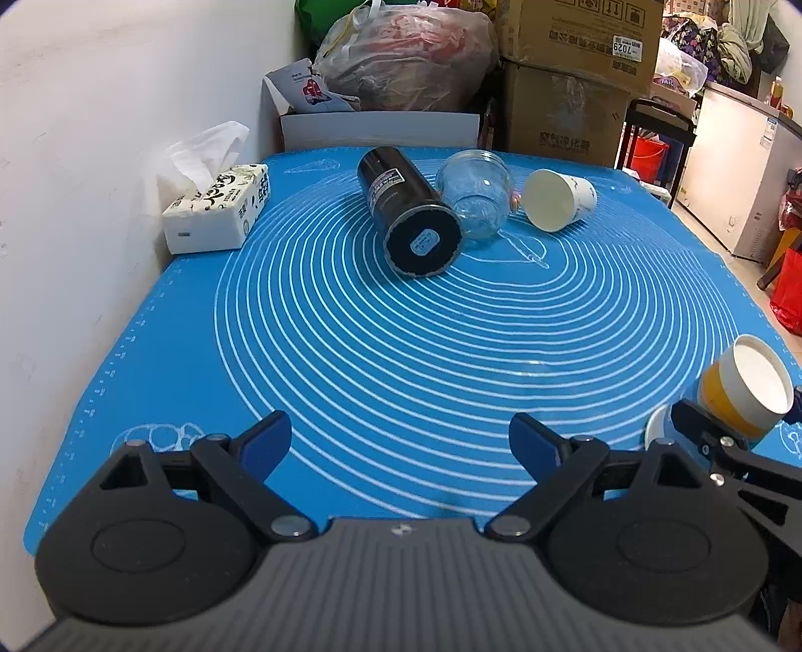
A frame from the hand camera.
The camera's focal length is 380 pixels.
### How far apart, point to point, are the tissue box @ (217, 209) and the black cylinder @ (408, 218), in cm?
The distance of the tissue box @ (217, 209) from the black cylinder @ (408, 218) is about 19.2 cm.

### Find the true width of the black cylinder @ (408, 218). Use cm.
From the image, the width of the black cylinder @ (408, 218) is estimated at 5.6 cm.

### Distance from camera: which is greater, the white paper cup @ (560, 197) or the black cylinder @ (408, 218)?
In terms of distance to the camera, between the white paper cup @ (560, 197) and the black cylinder @ (408, 218) the larger belongs to the white paper cup.

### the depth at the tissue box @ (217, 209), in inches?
The distance from the camera to the tissue box @ (217, 209) is 12.6 in.

